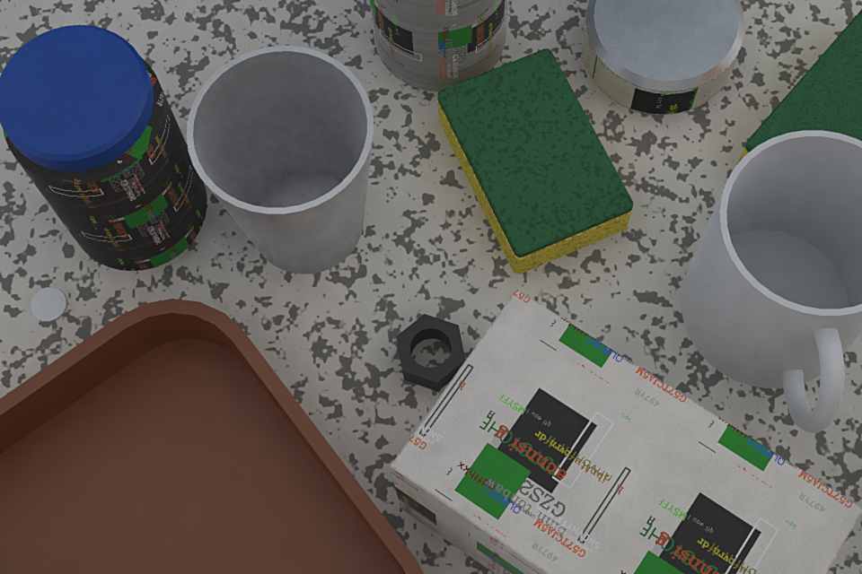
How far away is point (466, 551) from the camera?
0.65 meters

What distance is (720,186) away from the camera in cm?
71.8

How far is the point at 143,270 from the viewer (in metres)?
0.71

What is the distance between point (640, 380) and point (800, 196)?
14.8 centimetres

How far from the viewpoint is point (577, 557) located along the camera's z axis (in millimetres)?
557

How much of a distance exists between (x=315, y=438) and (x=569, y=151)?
0.20 meters

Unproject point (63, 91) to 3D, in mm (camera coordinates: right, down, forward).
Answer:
(-163, -87, 594)

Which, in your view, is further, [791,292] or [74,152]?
[791,292]

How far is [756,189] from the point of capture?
649mm

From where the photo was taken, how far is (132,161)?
0.60 m

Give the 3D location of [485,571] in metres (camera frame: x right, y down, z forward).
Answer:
(0.026, 0.139, 0.651)

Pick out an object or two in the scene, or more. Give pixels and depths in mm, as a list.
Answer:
- coin [48,304]: 703 mm
- jar [102,146]: 585 mm

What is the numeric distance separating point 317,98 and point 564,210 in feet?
0.45

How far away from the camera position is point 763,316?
0.59 meters

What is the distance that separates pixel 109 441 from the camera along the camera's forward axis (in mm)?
675

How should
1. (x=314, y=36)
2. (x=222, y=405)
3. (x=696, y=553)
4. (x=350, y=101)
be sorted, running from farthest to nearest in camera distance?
(x=314, y=36) > (x=222, y=405) > (x=350, y=101) > (x=696, y=553)

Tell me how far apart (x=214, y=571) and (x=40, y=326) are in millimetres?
162

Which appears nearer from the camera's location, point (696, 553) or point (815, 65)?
point (696, 553)
